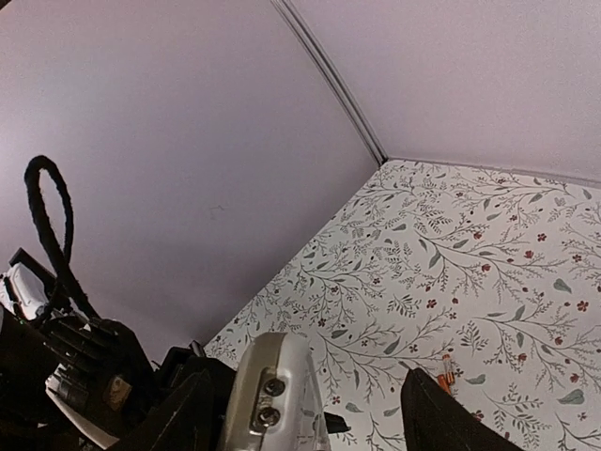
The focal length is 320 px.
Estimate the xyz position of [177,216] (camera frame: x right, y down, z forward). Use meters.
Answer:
(-0.281, -0.018, 0.691)

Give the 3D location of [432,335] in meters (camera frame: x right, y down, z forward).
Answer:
(0.191, 0.163, 0.424)

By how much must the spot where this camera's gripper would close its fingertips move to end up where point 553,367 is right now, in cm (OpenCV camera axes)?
(30.3, 12.0, 18.4)

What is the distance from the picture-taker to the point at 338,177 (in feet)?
2.881

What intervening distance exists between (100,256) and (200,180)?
29.1 cm

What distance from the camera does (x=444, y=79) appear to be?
0.547 m

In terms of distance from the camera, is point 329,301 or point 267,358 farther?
point 329,301

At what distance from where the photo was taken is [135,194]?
0.635m

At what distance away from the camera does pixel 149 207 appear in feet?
2.153

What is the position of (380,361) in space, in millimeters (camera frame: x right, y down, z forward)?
(119, 206, 445)

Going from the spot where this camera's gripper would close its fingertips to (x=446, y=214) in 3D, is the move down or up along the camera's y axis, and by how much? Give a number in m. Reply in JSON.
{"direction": "up", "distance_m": 0.072}

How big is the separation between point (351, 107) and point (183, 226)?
21.12 inches

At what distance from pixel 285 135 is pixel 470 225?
1.588 feet

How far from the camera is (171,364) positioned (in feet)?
0.521

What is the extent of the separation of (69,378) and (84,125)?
2.173ft

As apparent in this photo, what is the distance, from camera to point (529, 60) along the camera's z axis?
1.232ft

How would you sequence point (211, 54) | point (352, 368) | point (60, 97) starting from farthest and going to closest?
point (211, 54) > point (60, 97) > point (352, 368)

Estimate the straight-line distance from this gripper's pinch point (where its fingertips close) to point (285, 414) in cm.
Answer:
2.5

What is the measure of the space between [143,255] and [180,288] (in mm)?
125

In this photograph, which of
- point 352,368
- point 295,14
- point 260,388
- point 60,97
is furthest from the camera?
point 295,14

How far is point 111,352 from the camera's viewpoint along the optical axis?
0.286 ft

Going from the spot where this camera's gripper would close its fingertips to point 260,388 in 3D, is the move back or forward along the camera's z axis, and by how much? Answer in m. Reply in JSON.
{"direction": "back", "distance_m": 0.018}

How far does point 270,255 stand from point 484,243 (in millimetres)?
520

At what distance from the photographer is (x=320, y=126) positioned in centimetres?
82.1

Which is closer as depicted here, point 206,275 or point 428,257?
point 428,257

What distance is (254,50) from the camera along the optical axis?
2.264 feet

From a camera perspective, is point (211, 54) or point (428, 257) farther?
point (211, 54)
